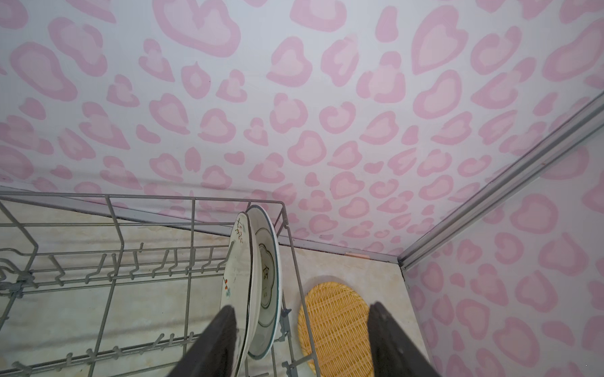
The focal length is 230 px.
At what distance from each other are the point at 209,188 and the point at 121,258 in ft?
0.625

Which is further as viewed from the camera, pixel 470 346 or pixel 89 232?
pixel 470 346

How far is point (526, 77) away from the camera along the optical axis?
340 mm

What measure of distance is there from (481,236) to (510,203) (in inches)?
3.41

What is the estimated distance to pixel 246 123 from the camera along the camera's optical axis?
373mm

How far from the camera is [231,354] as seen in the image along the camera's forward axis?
94mm

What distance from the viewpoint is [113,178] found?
436 millimetres

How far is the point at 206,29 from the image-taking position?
0.939 ft

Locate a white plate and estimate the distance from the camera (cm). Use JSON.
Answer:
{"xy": [236, 282], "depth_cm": 36.1}

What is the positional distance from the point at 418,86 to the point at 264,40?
0.233 meters

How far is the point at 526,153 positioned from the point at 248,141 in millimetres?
523

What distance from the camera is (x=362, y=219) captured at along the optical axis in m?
0.556

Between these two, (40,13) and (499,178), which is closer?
(40,13)

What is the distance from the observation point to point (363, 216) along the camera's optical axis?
548 millimetres

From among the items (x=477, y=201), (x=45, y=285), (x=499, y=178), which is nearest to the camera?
(x=45, y=285)

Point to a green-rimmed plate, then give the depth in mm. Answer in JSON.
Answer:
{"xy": [268, 275], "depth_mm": 276}

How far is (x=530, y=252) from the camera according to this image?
0.424m

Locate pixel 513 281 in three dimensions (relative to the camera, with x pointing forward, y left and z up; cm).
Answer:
(43.9, -40.8, -16.9)

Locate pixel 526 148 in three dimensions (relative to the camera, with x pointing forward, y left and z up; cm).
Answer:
(42.6, -42.1, 7.0)
